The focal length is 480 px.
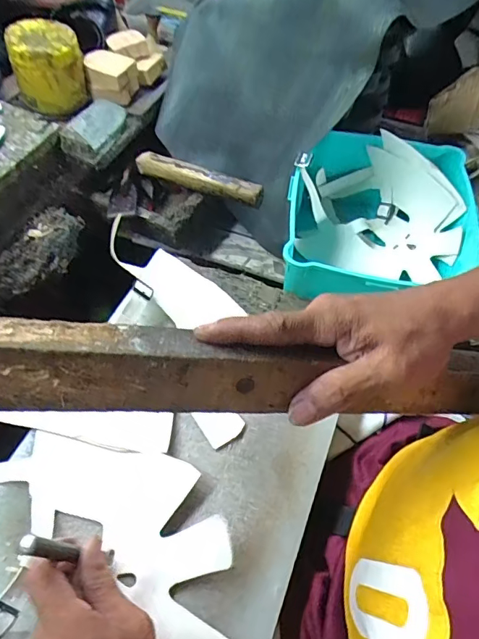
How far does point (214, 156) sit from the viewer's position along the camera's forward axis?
733mm

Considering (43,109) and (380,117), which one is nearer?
(43,109)

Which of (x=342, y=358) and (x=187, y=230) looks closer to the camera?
(x=342, y=358)

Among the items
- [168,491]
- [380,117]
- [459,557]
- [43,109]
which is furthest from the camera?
[380,117]

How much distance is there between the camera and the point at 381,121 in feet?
2.899

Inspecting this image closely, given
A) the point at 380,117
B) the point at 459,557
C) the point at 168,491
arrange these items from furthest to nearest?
the point at 380,117 → the point at 168,491 → the point at 459,557

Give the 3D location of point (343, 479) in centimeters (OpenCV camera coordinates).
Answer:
(11.0, 16.9, 50.5)

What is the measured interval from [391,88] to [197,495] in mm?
902

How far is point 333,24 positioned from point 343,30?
0.054ft

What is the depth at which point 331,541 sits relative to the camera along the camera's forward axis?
1.484ft

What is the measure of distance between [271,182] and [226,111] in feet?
0.411

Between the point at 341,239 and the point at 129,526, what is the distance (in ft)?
1.723

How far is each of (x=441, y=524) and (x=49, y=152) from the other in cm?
62.1

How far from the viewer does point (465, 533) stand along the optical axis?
28.6 centimetres

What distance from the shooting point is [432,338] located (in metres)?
0.307

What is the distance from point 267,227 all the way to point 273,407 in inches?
19.59

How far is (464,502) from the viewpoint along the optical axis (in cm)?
30.3

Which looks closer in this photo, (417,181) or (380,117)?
(417,181)

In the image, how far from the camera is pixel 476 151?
0.807 m

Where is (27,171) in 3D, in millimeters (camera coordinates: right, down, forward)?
(-276, -193, 620)

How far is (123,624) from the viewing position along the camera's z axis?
324 mm

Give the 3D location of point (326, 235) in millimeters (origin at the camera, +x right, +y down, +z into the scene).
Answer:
(138, -132, 750)

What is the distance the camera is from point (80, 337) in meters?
0.266
